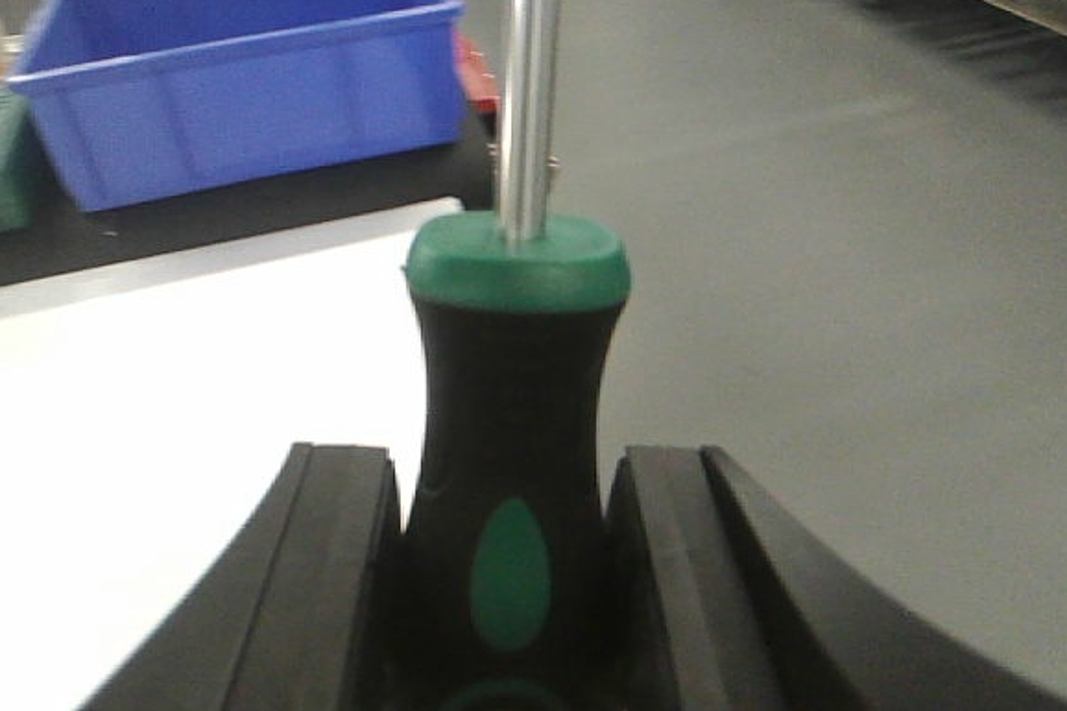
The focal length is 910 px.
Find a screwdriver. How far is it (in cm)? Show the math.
Pixel: (517, 289)
Edges: (412, 297), (624, 302)
Span in the image = √((624 − 412)² + (302 − 297)²) = 212 px
Physical span ≈ 2.4 cm
Distance from the camera = focal length × physical span ÷ span in the image = 910 × 2.4 ÷ 212 = 10.3 cm
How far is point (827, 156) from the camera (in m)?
2.55
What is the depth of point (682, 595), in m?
0.14
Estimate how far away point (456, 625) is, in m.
0.08
